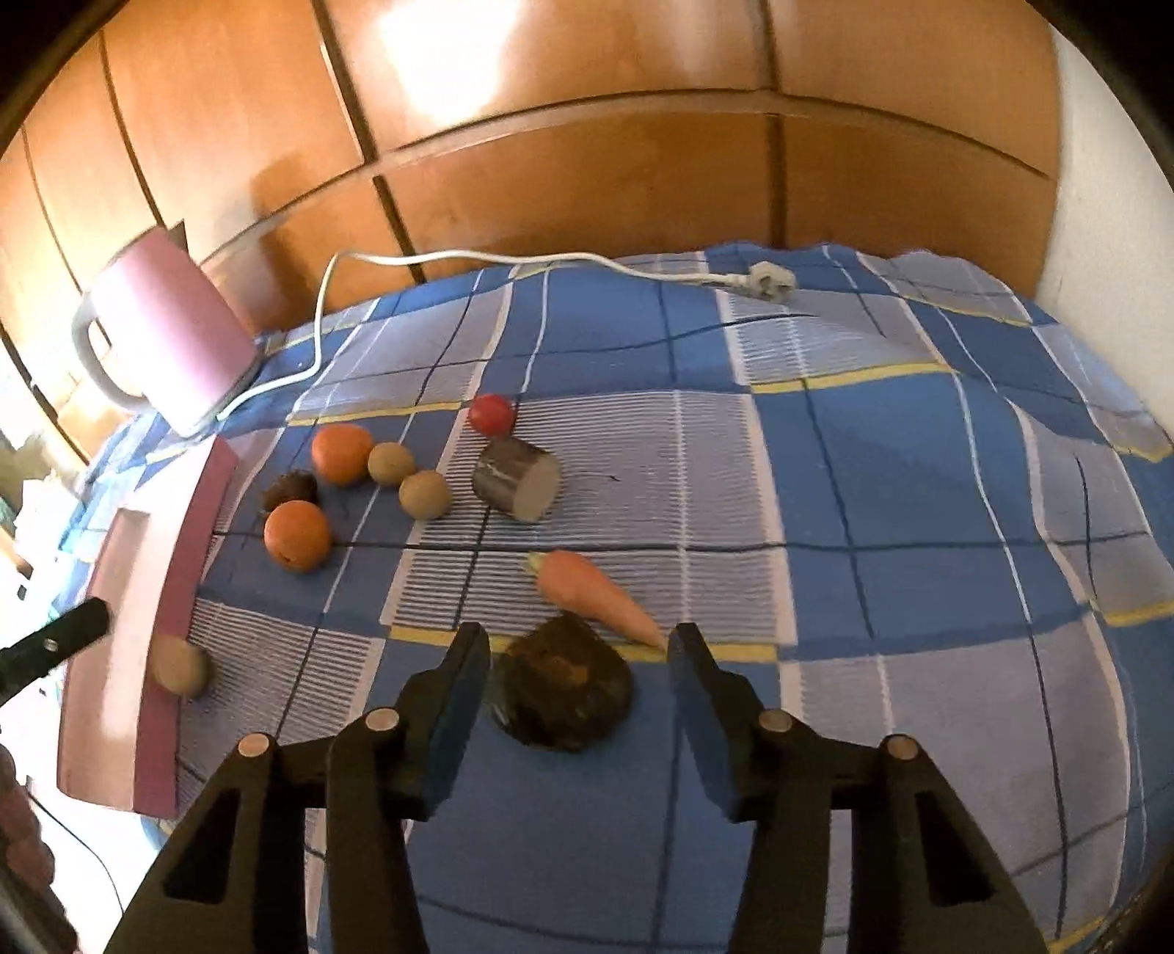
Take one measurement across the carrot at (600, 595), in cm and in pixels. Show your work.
Physical size: about 5.3 cm
Edge pixels: (527, 562), (652, 618)
Apparent size = sqrt((652 - 527)^2 + (618 - 562)^2) = 137 px
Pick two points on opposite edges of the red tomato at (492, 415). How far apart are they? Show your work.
Physical size: about 2.6 cm
Edge pixels: (468, 415), (515, 415)
Apparent size = 515 - 468 = 47 px
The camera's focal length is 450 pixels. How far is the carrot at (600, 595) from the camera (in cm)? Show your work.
Distance = focal length * physical size / apparent size = 450 * 5.3 / 137 = 17.4 cm
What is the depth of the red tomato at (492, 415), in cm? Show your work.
Distance = focal length * physical size / apparent size = 450 * 2.6 / 47 = 24.9 cm
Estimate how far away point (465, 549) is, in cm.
20.5
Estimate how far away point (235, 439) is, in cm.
31.7
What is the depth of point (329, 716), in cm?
15.9
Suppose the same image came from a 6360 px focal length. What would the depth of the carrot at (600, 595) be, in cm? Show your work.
Distance = focal length * physical size / apparent size = 6360 * 5.3 / 137 = 246.0 cm
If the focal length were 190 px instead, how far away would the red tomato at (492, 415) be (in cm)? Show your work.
Distance = focal length * physical size / apparent size = 190 * 2.6 / 47 = 10.5 cm
